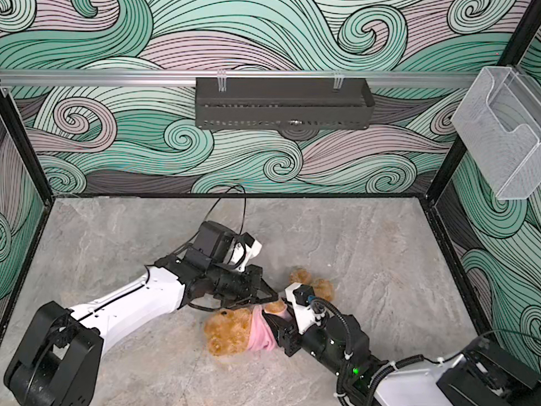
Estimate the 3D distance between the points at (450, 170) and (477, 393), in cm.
87.3
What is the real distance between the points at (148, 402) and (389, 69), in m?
0.936
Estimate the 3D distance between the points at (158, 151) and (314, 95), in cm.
46.5
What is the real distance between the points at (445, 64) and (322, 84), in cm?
29.6
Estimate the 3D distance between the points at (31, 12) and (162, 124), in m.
0.381
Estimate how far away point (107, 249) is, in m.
1.111
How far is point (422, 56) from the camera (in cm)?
94.5
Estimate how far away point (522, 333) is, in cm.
91.7
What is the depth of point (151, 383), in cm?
87.4
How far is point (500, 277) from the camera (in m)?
0.985
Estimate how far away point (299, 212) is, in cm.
119.5
